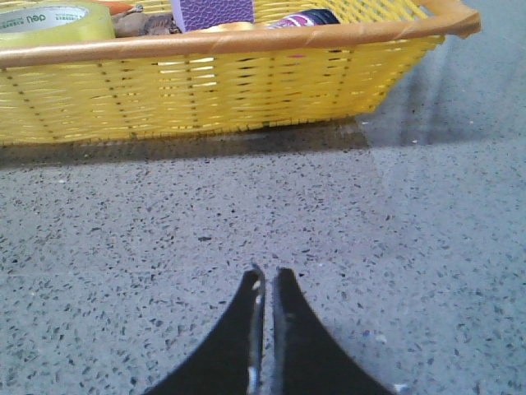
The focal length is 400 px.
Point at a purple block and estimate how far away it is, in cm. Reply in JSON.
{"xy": [192, 14], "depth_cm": 32.2}
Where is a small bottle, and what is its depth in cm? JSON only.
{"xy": [313, 16], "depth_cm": 26.5}
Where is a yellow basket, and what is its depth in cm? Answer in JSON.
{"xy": [222, 81], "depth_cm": 21.0}
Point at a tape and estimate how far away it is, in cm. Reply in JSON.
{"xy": [74, 25], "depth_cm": 27.9}
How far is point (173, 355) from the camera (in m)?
0.145
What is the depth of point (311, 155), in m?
0.246
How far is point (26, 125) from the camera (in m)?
0.232
